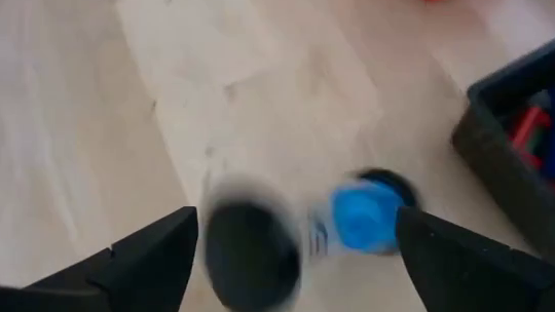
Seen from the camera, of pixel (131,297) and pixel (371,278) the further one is pixel (371,278).
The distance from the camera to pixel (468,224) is 0.198 metres.
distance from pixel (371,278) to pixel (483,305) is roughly 0.121 metres
